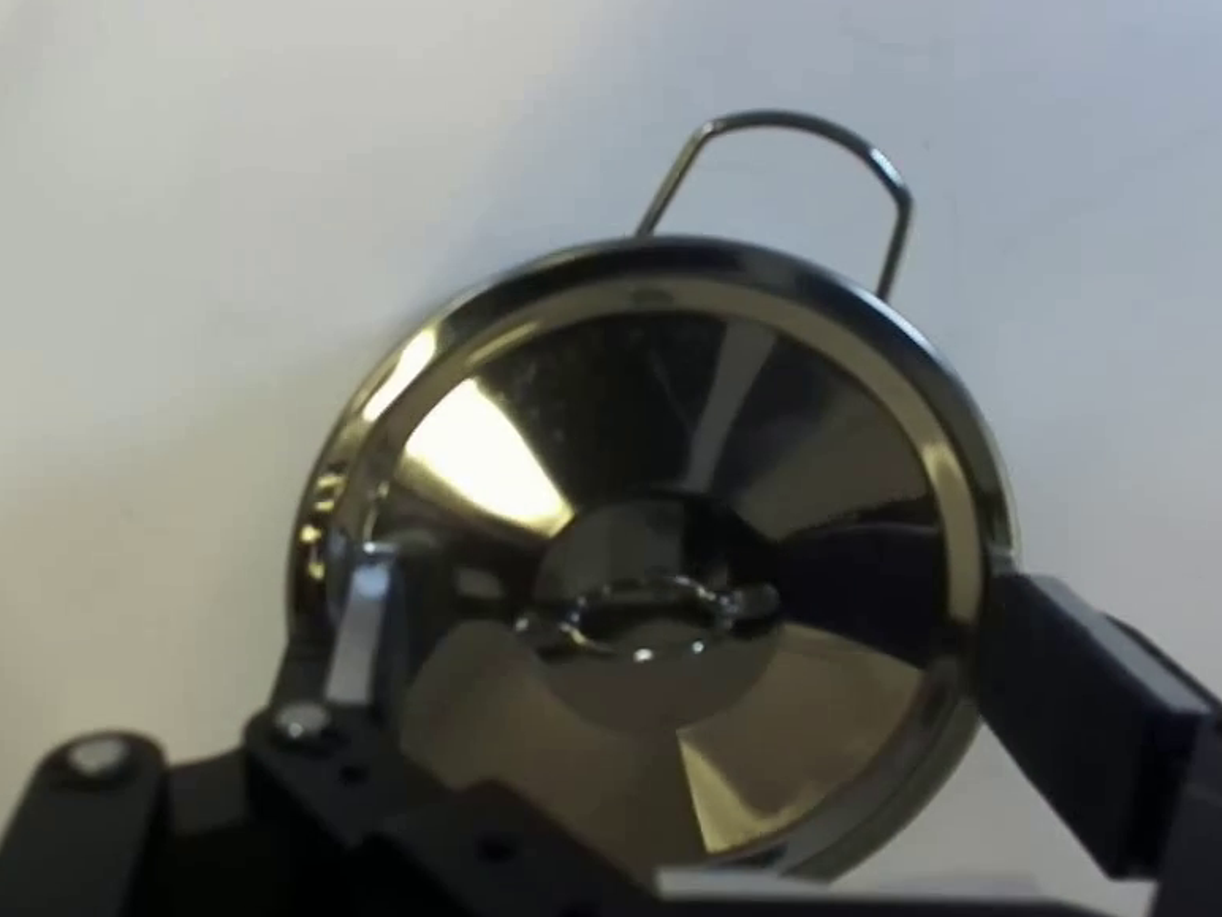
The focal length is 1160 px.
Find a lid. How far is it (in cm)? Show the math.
Location: (673, 447)
Endpoints: (508, 275), (895, 828)
Apparent size = √((895 − 508)² + (828 − 275)²) = 675 px
Actual size ≈ 10.6 cm
Distance from the camera = focal length × actual size / apparent size = 1160 × 10.6 / 675 = 18.2 cm
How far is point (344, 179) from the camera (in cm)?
21.1
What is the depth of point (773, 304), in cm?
17.1
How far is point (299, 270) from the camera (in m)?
0.215
